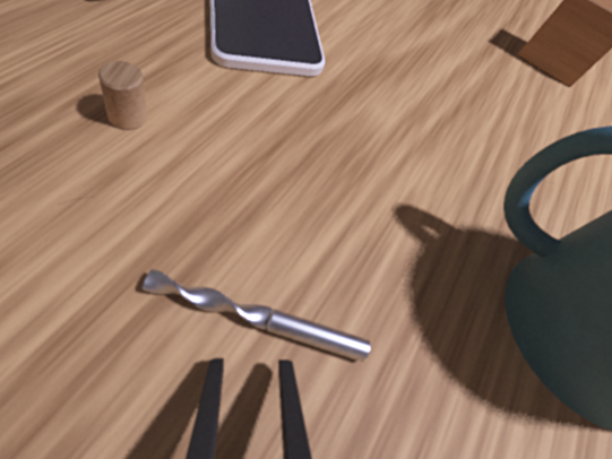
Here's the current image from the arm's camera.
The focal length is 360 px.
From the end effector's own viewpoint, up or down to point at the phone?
up

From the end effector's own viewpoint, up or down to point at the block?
up

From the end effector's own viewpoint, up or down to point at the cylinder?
up

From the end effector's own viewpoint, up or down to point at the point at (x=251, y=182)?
up

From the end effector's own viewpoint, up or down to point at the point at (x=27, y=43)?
up

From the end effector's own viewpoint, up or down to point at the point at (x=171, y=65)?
up

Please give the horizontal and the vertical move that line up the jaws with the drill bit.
0.005 m to the right, 0.008 m up

